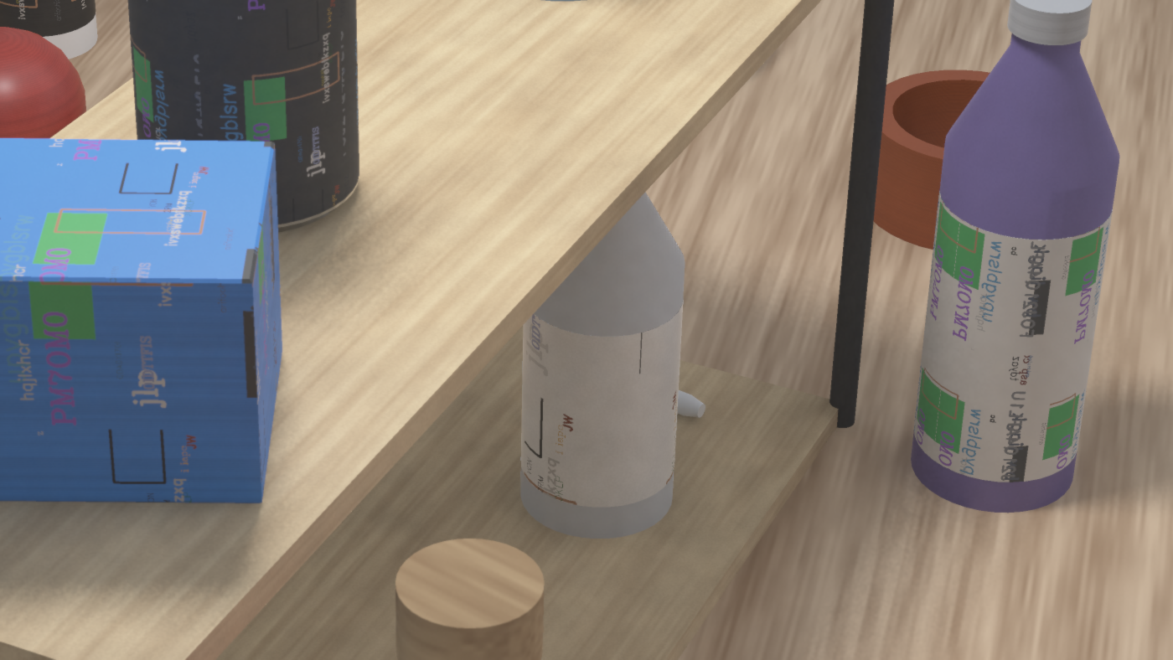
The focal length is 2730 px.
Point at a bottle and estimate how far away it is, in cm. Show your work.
Location: (606, 385)
Edges: (523, 360), (678, 368)
Span in pixels = sqrt((678 - 523)**2 + (368 - 360)**2) = 155 px
Actual span ~ 5.9 cm
Distance = focal length * actual span / span in pixels = 2730 * 5.9 / 155 = 103.9 cm
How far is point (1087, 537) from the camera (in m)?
1.085
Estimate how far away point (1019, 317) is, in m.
1.050
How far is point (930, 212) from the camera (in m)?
1.269
